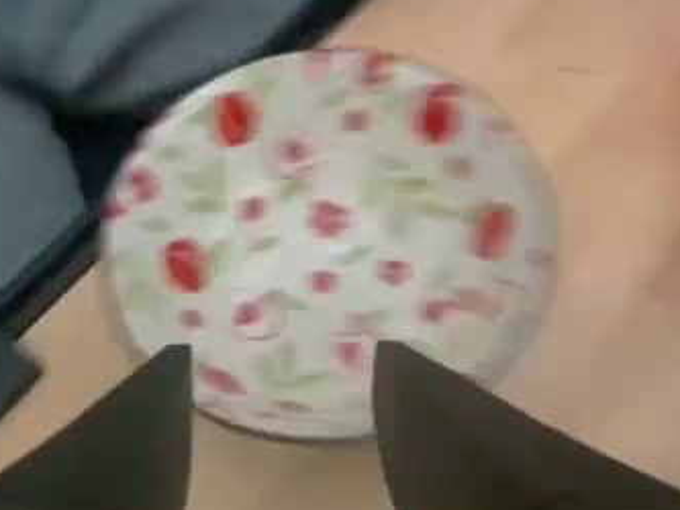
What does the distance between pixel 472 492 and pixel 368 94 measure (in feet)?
0.47

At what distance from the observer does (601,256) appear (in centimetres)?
23.5

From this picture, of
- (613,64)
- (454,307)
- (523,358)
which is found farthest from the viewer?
(613,64)

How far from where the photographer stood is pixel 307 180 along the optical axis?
0.647 feet

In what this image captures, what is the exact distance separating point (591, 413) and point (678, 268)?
0.188 feet

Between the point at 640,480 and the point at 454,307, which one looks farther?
the point at 454,307

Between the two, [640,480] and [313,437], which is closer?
[640,480]

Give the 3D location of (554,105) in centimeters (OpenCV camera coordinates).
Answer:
(7.6, -5.5, 25.9)

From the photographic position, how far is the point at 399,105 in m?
0.20

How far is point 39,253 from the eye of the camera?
0.24 meters

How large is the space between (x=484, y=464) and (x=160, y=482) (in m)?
0.04

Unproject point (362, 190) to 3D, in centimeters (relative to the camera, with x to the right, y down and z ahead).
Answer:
(0.6, -1.9, 20.2)

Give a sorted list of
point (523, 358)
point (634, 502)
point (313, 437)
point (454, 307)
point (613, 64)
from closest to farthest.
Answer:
point (634, 502)
point (313, 437)
point (454, 307)
point (523, 358)
point (613, 64)

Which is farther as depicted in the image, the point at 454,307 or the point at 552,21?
the point at 552,21

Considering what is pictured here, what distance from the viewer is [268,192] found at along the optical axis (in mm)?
195

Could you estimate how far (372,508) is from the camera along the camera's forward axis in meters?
0.20

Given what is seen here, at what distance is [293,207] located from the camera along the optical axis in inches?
7.69

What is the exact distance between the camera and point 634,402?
0.22 meters

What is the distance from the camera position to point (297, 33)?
274 millimetres

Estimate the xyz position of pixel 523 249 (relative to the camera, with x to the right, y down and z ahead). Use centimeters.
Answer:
(4.5, -0.1, 17.6)

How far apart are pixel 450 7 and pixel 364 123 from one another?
0.10 m

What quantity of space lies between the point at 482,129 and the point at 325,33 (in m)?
0.11

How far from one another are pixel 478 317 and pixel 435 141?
0.177ft
